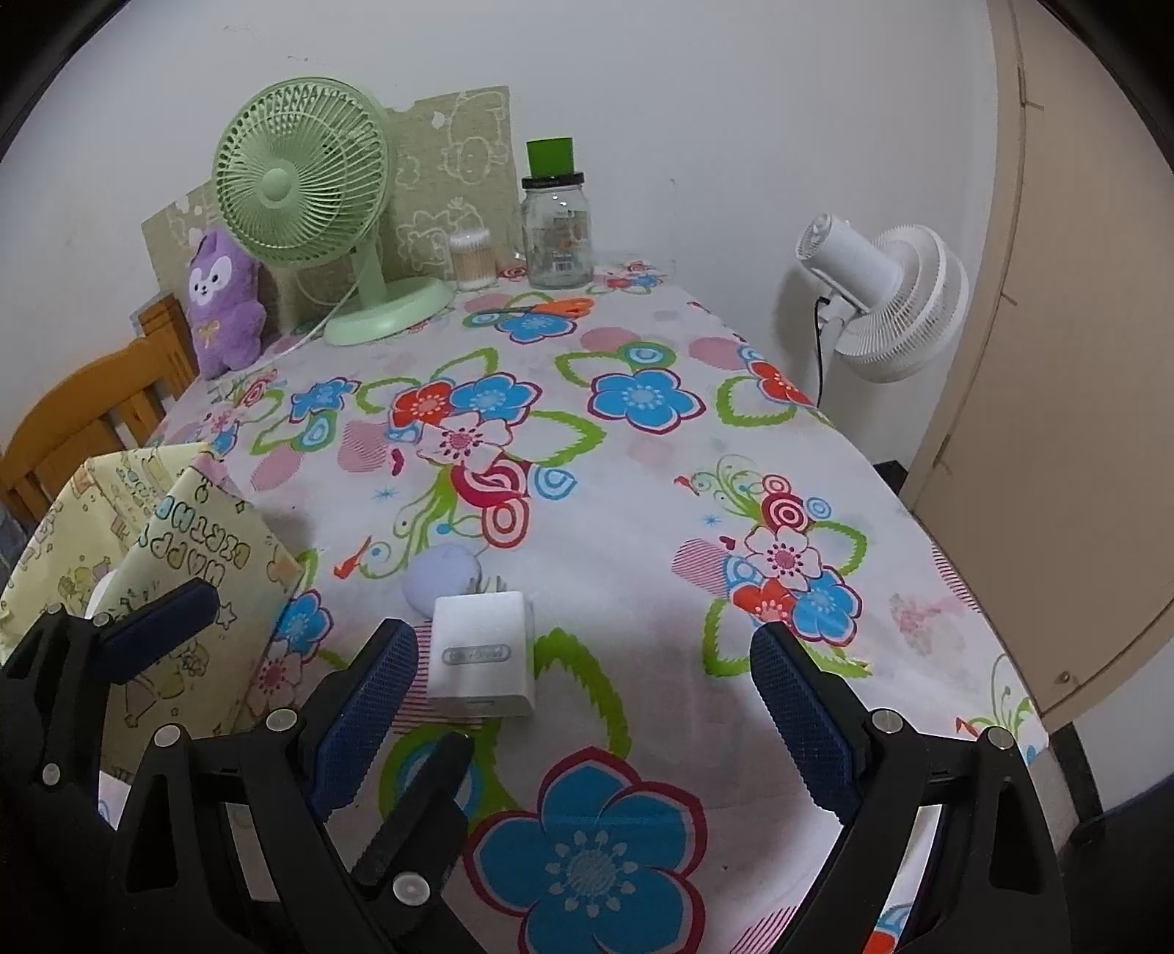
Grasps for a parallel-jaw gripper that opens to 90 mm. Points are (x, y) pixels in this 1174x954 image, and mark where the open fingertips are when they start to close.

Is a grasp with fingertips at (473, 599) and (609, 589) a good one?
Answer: No

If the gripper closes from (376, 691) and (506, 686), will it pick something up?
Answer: No

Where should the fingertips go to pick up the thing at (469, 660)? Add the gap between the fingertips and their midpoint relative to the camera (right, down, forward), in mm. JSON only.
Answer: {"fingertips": [[418, 663], [561, 659]], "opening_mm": 62, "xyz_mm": [-39, 66, 175]}

